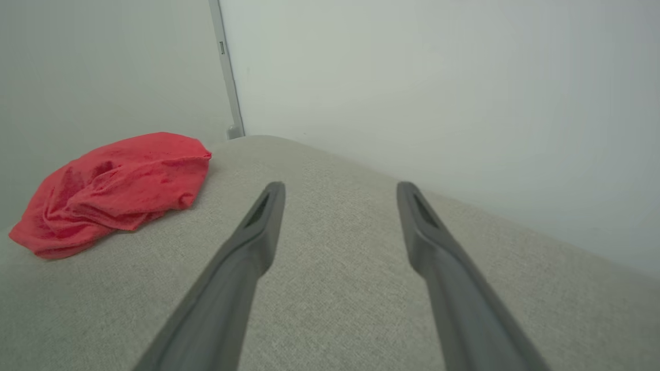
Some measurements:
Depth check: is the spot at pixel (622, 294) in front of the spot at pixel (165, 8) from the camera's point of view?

Yes

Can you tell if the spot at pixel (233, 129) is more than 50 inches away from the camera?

No

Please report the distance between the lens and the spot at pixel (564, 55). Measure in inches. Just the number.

13.9

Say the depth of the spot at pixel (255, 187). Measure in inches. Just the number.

16.0

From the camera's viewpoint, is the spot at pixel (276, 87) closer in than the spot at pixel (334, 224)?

No

